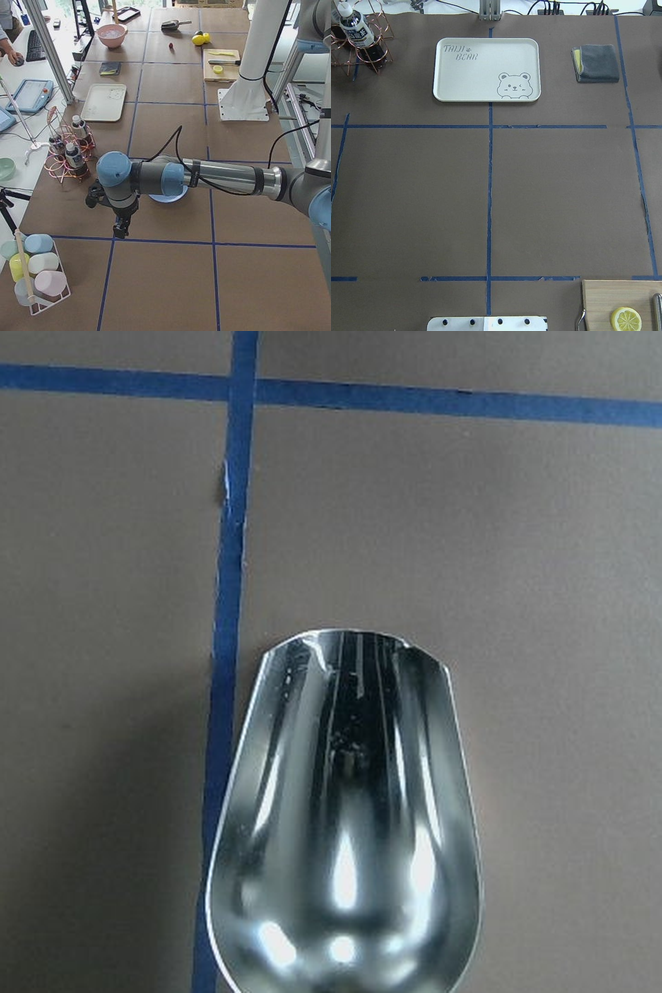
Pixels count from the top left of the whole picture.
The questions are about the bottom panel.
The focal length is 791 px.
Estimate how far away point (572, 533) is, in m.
0.32
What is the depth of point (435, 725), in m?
0.31
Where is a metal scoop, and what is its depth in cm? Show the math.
Position in the image: (346, 862)
Endpoints: (211, 855), (478, 855)
Size in pixels = 478 - 211 = 267 px
True size: about 10.2 cm
Distance from the camera = focal length * true size / size in pixels = 791 * 10.2 / 267 = 30.2 cm
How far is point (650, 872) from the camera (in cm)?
31.9
